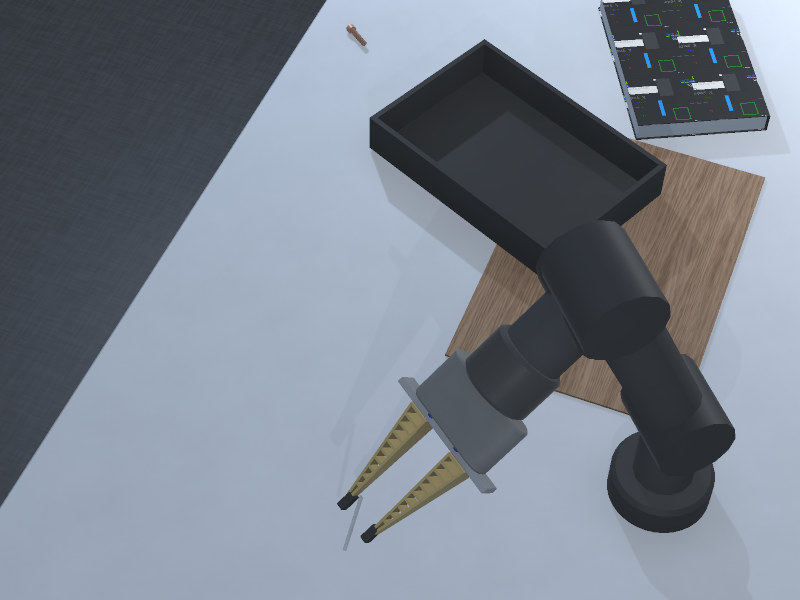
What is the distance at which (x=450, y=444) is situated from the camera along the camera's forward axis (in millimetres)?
1323

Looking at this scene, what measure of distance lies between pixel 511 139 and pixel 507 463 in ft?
1.298

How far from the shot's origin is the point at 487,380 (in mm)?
1287

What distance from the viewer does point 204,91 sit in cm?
282.4

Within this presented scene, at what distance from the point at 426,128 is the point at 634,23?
10.68 inches

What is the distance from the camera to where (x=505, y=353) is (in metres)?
1.282

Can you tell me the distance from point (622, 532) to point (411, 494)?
243 millimetres

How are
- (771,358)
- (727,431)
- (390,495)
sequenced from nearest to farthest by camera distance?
1. (727,431)
2. (390,495)
3. (771,358)

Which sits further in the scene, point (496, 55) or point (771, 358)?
point (496, 55)

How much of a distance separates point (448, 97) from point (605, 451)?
1.513 ft

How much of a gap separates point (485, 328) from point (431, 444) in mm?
141

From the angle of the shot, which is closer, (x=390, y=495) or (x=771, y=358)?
(x=390, y=495)

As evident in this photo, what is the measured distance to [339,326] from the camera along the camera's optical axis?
63.99 inches

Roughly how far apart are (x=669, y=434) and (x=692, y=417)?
23 mm

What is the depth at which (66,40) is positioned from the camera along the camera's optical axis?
113.88 inches

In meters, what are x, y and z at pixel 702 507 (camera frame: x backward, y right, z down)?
(-1.480, 0.261, 0.179)

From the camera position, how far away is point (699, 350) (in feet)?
5.293

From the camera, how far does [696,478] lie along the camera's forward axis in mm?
1486

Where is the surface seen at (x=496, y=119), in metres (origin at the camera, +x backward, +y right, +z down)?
(-1.793, 0.101, -0.189)

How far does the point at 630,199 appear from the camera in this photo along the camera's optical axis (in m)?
1.686

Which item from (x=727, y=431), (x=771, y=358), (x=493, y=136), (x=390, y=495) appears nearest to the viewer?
(x=727, y=431)

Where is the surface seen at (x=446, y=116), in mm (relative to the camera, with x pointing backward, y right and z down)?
(-1794, 49, -192)

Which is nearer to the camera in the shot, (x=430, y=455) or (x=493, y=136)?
(x=430, y=455)
